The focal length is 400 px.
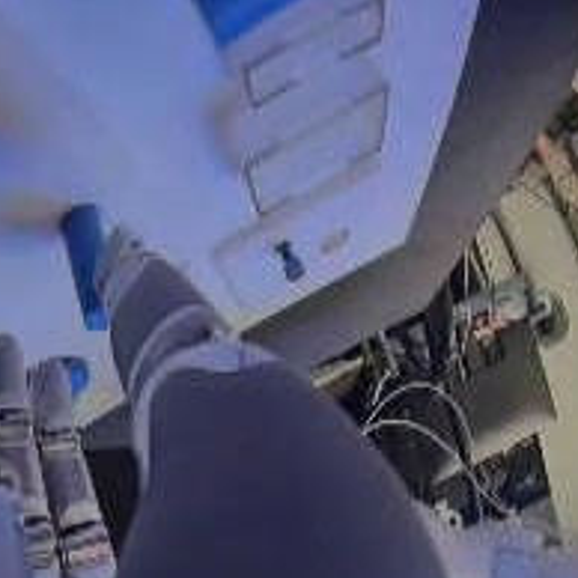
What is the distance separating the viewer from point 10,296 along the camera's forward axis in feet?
0.540

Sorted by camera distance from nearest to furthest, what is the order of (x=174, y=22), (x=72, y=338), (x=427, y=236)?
(x=174, y=22)
(x=72, y=338)
(x=427, y=236)

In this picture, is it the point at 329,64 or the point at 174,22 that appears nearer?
the point at 174,22

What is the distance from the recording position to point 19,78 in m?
0.098

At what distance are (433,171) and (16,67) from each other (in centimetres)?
27.7

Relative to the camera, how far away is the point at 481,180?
14.54 inches

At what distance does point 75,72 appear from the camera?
11.0 cm

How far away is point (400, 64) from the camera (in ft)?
0.618

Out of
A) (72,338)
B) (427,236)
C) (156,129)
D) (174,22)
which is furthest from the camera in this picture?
(427,236)

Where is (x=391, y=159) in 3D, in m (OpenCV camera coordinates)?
(0.065, -0.065, 0.256)

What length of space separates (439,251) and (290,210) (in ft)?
1.064

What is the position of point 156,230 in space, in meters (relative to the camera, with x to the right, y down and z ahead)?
(-0.063, -0.025, 0.195)

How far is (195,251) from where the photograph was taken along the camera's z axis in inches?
8.97

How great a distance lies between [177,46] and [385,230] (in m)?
0.255

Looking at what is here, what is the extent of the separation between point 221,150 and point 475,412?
167.0 cm

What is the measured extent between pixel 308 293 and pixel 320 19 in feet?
0.864

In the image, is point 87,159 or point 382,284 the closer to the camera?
point 87,159

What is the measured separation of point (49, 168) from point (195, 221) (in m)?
0.087

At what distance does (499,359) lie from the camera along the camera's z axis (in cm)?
163.1

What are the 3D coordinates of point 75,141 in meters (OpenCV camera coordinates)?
(-0.069, -0.045, 0.128)

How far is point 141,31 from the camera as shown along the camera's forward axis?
11.4 cm

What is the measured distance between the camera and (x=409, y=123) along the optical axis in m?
0.233

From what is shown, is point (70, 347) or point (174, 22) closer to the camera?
point (174, 22)
